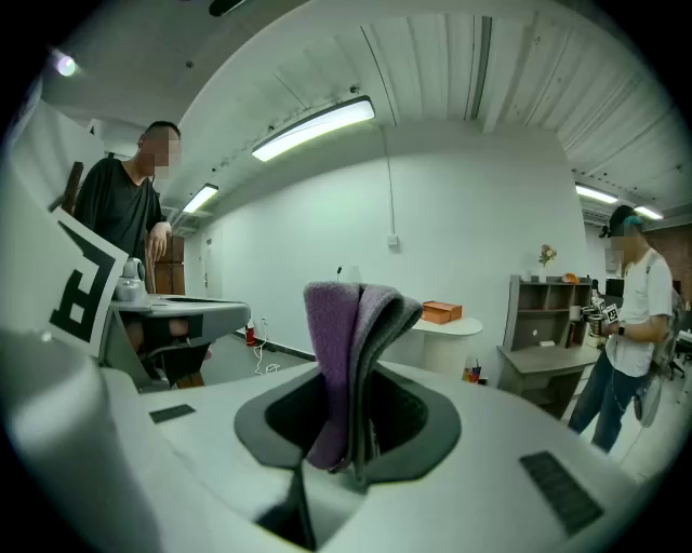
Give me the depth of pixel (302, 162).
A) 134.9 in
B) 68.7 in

B

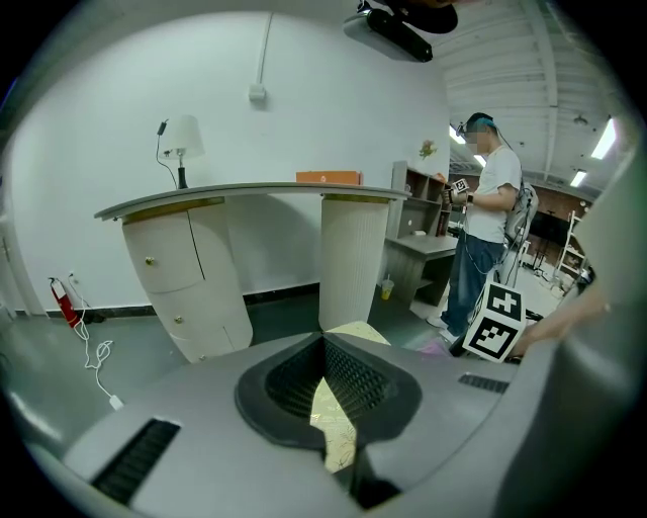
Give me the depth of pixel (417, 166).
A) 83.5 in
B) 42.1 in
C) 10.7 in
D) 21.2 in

B

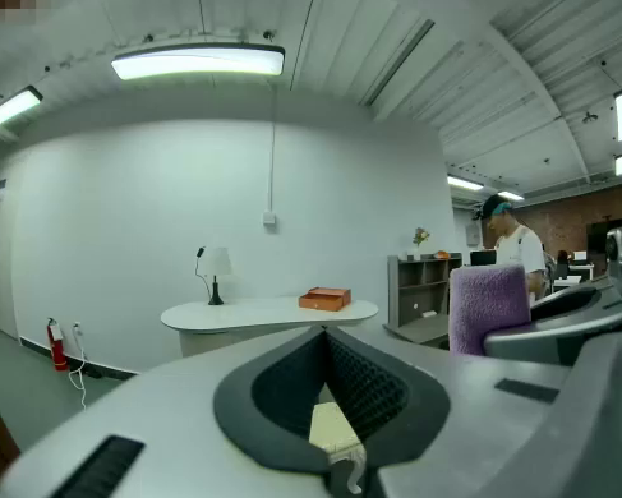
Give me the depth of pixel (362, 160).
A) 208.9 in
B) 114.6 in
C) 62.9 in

C

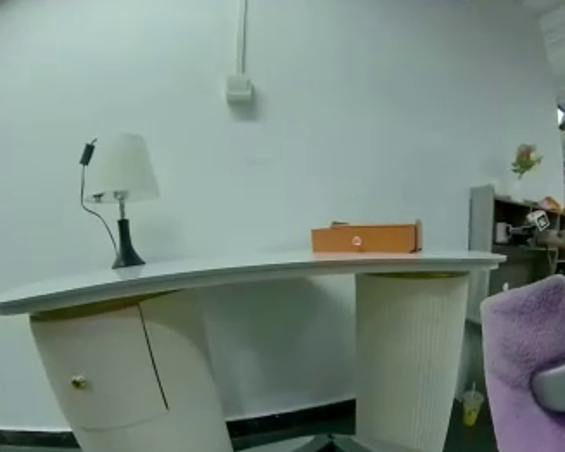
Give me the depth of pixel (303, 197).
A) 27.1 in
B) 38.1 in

B

